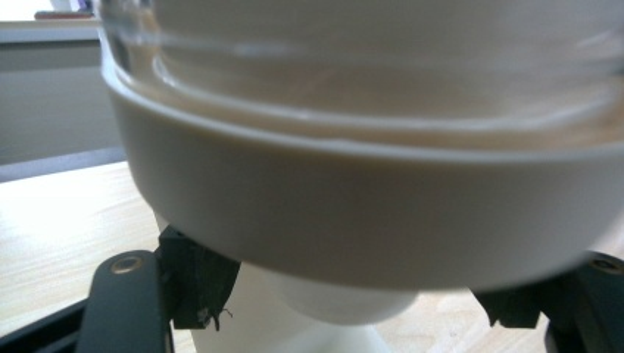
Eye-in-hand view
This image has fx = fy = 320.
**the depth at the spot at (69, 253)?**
The depth is 28.0 centimetres.

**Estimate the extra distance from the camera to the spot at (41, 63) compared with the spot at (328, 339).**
Close to 57.4 centimetres.

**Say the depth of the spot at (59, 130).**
Depth: 81.6 centimetres.

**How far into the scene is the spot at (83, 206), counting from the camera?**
It's about 33.9 centimetres away.

